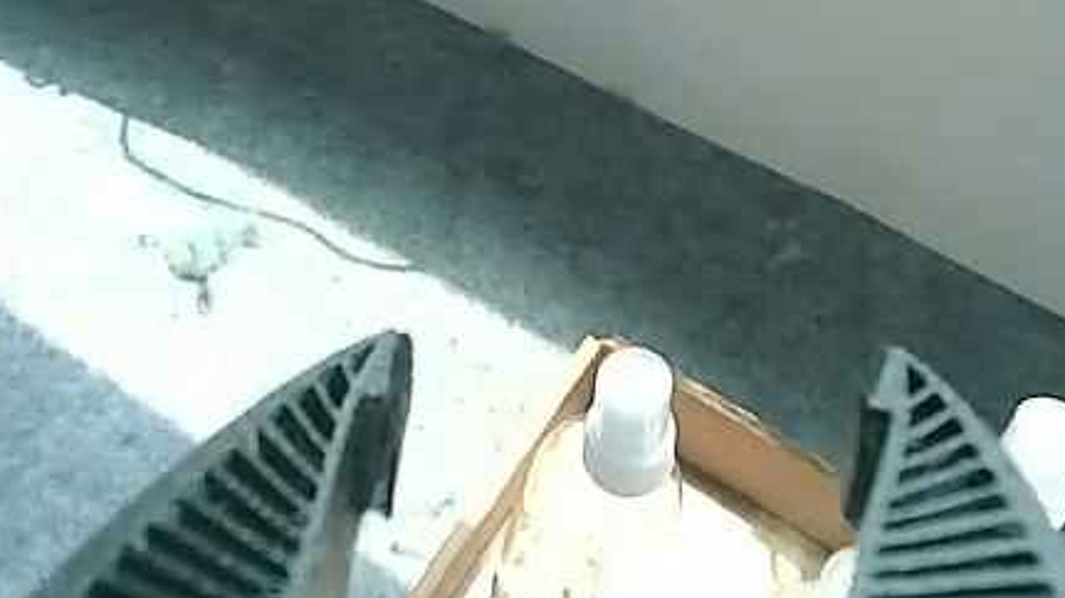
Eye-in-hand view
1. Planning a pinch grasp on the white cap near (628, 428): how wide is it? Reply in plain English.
A gripper closing on the white cap near (628, 428) needs an opening of about 2.0 cm.
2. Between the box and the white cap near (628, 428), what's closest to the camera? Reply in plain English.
In this photo, of the box and the white cap near (628, 428), the one closer to the camera is the white cap.
